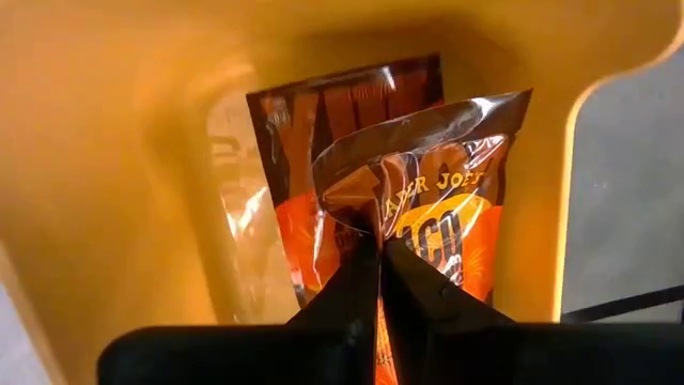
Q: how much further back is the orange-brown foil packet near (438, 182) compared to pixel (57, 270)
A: 36 mm
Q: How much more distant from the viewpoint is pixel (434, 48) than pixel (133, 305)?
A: 32 mm
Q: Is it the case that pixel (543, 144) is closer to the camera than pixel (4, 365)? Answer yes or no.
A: yes
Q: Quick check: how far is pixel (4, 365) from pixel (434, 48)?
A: 224 mm
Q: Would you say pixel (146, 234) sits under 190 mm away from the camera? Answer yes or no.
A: yes
